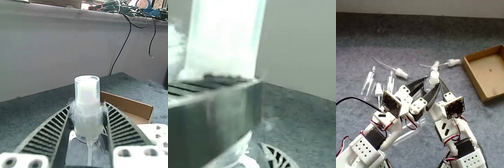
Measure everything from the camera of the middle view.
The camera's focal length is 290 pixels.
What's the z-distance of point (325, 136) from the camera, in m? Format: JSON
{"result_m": 0.39}
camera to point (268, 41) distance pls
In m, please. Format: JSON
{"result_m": 0.48}
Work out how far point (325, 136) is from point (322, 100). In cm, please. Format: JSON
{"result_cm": 10}
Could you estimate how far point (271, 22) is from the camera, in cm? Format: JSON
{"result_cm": 47}
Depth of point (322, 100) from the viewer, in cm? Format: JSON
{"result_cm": 48}
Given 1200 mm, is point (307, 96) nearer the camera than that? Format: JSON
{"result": true}
